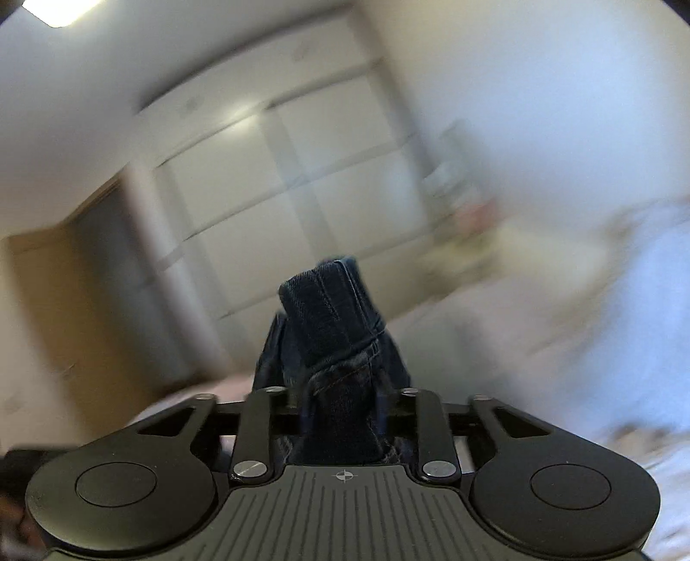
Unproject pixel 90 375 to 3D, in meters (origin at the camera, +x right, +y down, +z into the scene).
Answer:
(-1.833, 0.542, 1.708)

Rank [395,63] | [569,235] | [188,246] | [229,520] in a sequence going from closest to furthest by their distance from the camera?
[229,520]
[569,235]
[395,63]
[188,246]

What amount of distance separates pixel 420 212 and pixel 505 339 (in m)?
1.441

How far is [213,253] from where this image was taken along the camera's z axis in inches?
81.47

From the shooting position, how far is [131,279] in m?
2.199

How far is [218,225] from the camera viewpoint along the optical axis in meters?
2.021

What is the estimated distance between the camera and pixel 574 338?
1.867 ft

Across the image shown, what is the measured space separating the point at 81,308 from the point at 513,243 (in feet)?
9.135

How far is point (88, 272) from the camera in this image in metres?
2.015

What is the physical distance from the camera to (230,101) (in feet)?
5.791

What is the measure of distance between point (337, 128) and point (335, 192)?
17.14 inches

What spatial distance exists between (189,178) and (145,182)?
0.373 meters

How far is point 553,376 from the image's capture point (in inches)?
21.84

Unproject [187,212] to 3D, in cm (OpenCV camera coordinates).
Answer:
(-110.8, -60.6, 198.3)

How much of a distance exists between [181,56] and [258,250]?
1548mm

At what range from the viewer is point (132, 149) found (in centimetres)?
180.0

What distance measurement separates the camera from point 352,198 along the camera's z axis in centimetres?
200.3

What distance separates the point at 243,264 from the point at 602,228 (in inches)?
79.31

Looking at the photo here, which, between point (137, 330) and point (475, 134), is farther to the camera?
point (137, 330)

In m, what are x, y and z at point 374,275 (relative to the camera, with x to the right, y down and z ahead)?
(0.186, -0.163, 2.137)

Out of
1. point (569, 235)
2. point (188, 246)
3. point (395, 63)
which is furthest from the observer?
point (188, 246)

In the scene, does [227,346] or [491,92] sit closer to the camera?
[491,92]

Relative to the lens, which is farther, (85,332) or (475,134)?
(85,332)
